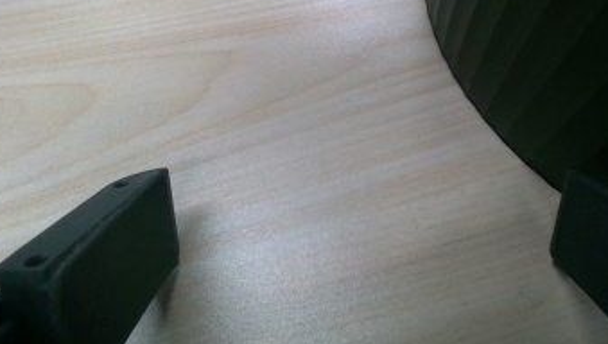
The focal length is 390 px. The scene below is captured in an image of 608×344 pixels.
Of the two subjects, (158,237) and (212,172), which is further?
(212,172)

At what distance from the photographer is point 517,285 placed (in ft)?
0.30

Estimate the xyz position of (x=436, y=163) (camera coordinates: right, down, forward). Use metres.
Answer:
(0.037, -0.002, 0.106)

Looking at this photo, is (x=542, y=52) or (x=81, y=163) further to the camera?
(x=81, y=163)

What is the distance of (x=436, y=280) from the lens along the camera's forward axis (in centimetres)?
9.4

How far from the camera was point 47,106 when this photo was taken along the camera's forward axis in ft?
0.39

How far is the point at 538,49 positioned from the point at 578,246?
0.139ft

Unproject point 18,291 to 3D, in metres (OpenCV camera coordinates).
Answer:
(-0.038, 0.016, 0.055)

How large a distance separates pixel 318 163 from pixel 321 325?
0.04 meters

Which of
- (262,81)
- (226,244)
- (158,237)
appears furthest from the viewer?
(262,81)

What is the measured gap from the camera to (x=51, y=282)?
55 mm

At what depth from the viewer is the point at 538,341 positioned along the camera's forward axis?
0.09m

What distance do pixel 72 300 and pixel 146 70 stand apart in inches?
3.36

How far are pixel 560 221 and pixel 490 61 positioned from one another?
4.3 centimetres

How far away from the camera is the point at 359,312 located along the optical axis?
9.2 cm

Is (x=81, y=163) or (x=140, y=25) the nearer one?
(x=81, y=163)

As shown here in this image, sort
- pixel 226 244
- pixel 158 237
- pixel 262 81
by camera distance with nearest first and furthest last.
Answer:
pixel 158 237
pixel 226 244
pixel 262 81

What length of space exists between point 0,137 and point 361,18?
0.382 ft

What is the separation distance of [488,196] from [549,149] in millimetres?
19

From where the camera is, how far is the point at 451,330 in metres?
0.09

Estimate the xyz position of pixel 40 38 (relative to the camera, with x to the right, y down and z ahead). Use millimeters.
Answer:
(-88, -45, 132)

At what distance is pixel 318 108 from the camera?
0.12m

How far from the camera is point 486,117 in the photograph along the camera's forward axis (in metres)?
0.11
